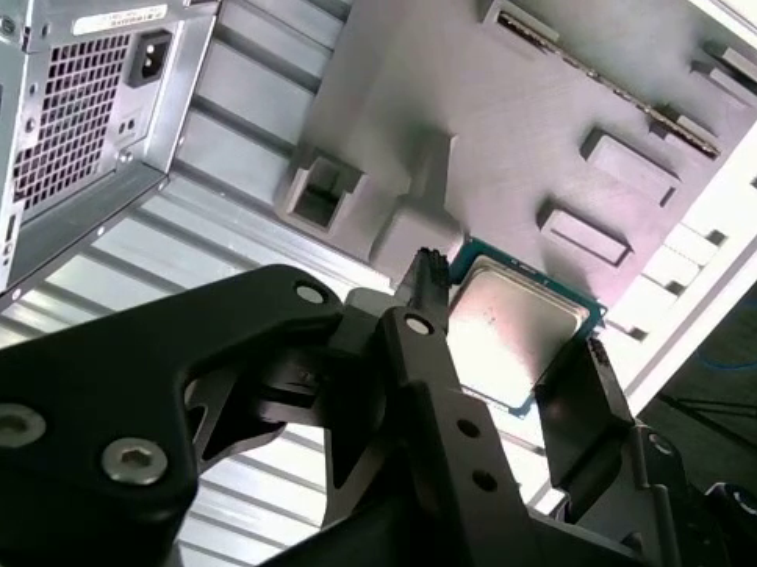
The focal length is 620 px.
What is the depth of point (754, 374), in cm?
145.3
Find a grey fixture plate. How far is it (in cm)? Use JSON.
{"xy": [419, 64], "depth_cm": 32.4}
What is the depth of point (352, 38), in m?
0.32
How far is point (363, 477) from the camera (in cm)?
10.2
